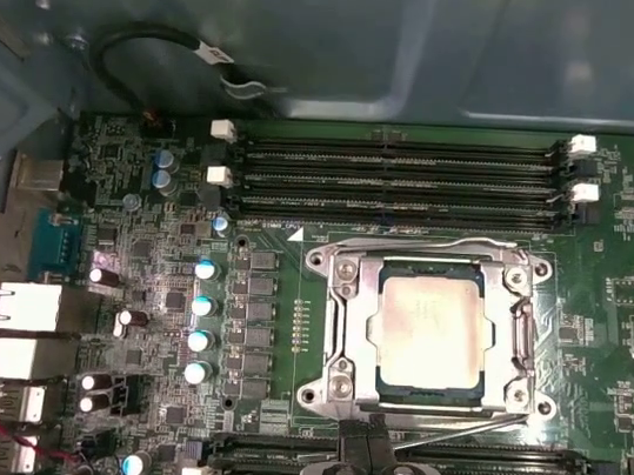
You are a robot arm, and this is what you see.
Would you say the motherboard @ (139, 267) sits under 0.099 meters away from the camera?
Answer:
no
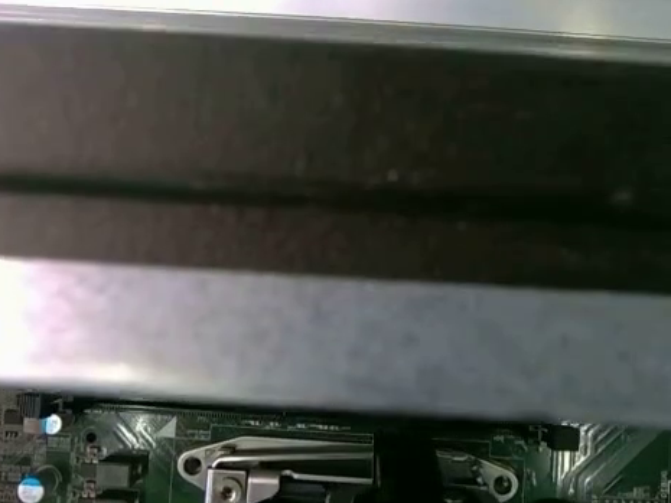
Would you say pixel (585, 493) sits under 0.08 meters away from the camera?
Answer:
no
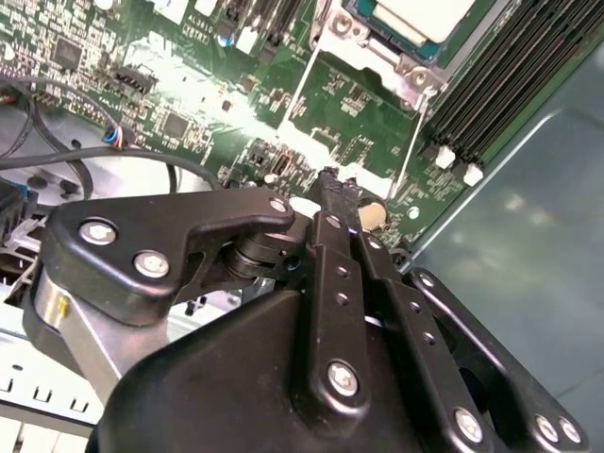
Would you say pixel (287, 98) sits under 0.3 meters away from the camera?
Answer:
yes
